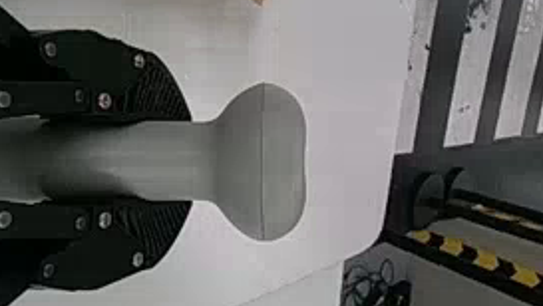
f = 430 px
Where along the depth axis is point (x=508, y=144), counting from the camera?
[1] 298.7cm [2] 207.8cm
1

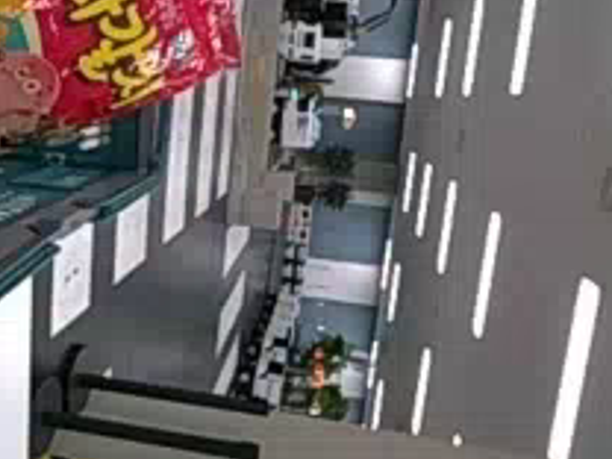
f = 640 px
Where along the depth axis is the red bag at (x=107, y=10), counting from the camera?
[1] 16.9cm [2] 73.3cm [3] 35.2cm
3

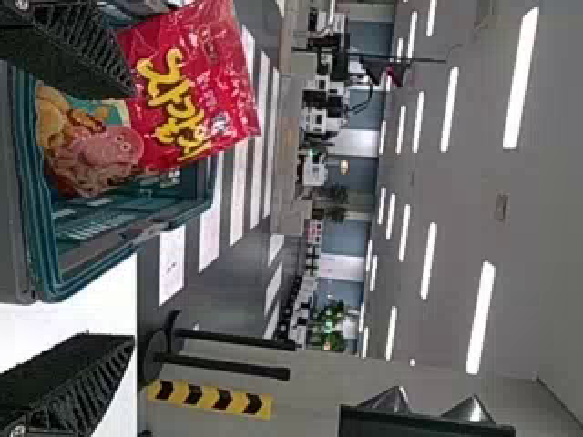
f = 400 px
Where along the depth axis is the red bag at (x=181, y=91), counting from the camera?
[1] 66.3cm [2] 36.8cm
2

